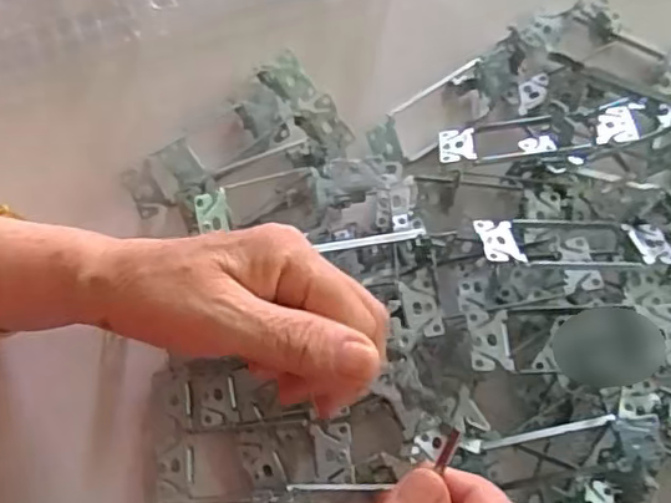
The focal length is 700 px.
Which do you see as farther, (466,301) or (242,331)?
(466,301)

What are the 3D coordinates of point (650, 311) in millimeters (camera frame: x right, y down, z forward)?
(163, 33, 392)

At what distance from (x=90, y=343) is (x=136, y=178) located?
99 mm

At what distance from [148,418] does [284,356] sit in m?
0.142

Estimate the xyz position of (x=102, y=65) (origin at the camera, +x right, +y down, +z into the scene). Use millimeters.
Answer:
(-149, -118, 435)

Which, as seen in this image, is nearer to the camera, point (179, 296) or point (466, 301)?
point (179, 296)

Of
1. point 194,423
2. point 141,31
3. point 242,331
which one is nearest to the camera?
point 242,331

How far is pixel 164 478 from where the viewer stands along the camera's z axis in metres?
0.369

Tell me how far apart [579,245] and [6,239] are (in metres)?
0.308

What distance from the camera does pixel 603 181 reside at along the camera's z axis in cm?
43.1

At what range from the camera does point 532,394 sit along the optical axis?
41.6 centimetres

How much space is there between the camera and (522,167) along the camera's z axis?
43.2 centimetres

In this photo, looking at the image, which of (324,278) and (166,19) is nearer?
(324,278)

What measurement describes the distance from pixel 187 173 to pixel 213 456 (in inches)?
6.58

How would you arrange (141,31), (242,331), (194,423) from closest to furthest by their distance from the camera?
(242,331), (194,423), (141,31)

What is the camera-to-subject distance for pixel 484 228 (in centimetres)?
40.2

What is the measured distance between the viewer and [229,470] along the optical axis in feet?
1.246

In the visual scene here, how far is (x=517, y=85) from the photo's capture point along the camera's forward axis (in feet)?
1.541

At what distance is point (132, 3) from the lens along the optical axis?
0.453 meters

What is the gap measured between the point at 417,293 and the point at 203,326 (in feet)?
0.505

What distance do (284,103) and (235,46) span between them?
0.054 m

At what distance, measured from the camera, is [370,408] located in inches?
15.40

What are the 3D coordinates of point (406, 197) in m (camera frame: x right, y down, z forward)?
(0.039, -0.031, 0.418)
